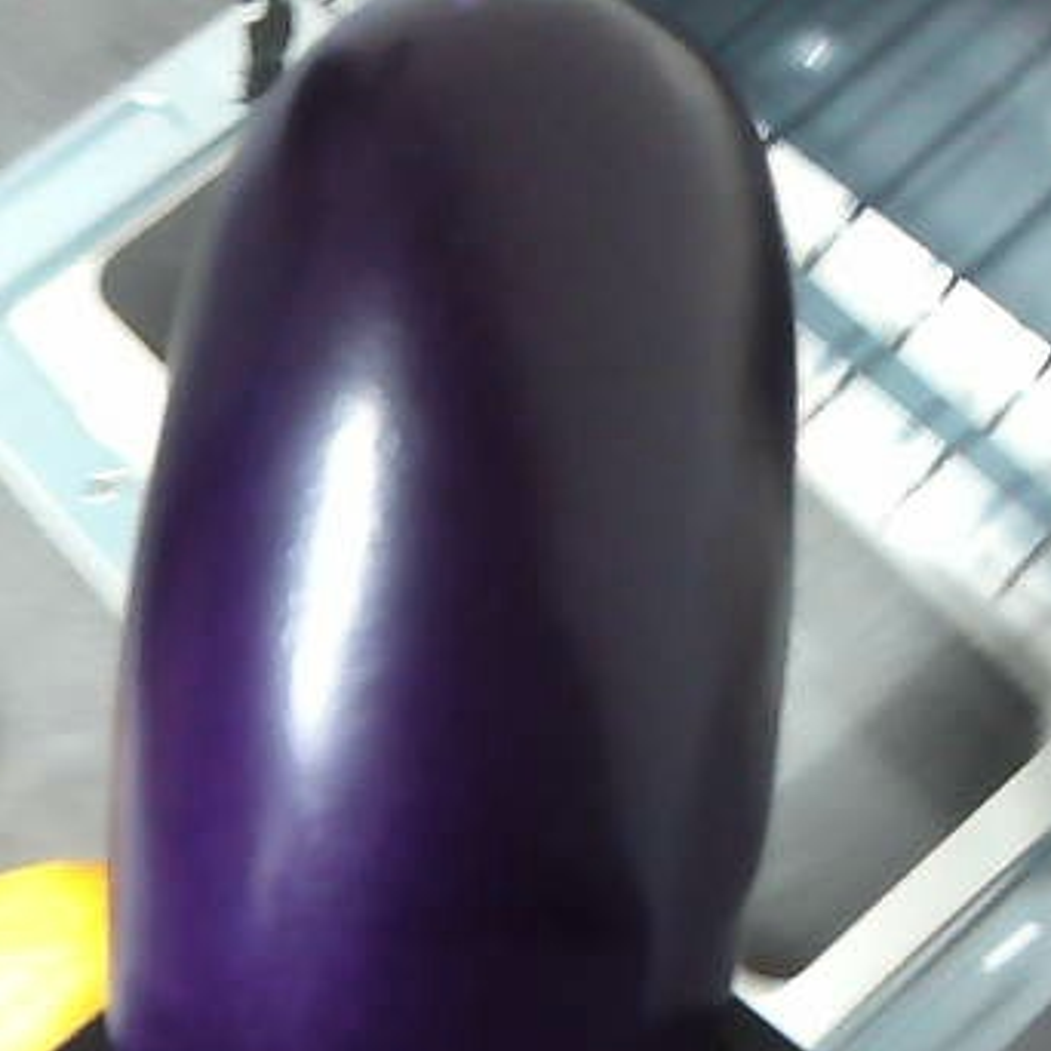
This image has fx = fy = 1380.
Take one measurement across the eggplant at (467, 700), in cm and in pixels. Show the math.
Real span ~ 4.4 cm
Edges: (123, 684), (780, 715)
Span in the image = sqrt((780 - 123)**2 + (715 - 684)**2) = 658 px
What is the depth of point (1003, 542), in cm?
32.8
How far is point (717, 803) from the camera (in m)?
0.089
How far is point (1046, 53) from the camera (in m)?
0.328
